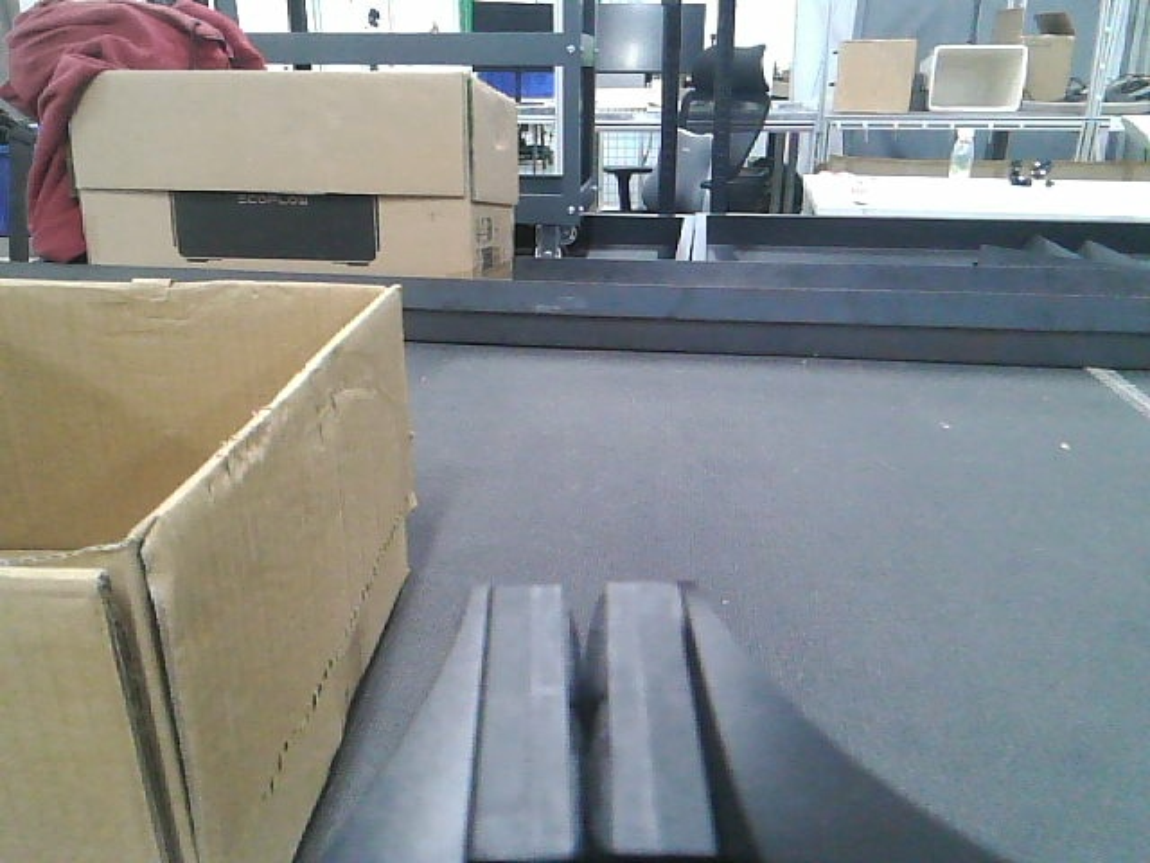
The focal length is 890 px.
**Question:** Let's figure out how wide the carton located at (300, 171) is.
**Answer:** 8.8 in.

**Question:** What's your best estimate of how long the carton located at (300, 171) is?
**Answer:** 20.8 in.

